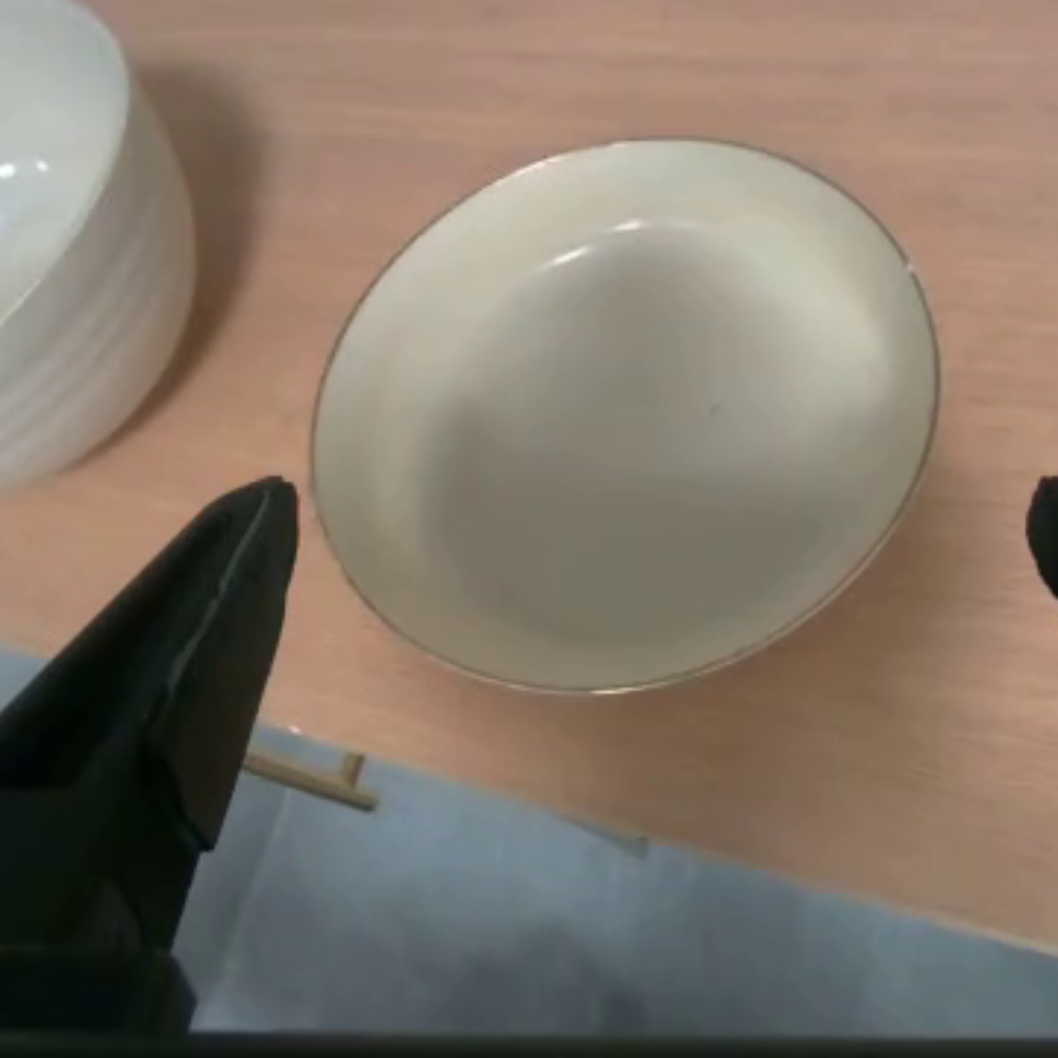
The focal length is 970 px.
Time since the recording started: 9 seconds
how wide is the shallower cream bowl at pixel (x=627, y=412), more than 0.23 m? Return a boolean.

False

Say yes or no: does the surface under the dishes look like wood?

Yes, it has a wood grain.

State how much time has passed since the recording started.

9 seconds have passed since the recording started.

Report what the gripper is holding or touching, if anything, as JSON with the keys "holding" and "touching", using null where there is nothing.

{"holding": null, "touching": null}

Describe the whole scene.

A cream bowl with a thin dark rim sits on a light wooden surface, between the two black fingers of an open gripper. Part of a deeper white vessel with a ridged outside shows at the upper left. Beyond the edge of the wood, at the bottom, is a grey-blue area with a brownish, bar-like piece near the left finger.

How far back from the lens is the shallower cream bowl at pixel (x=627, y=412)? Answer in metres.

0.244 m.

